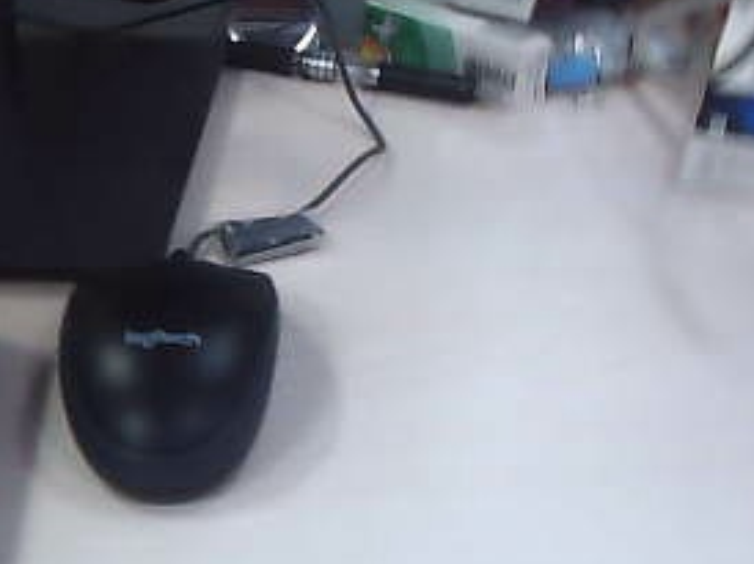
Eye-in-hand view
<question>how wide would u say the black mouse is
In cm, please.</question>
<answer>Width-wise, the black mouse comes in at 5.5 cm.</answer>
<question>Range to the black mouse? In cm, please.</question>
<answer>The depth of the black mouse is 32.7 cm.</answer>
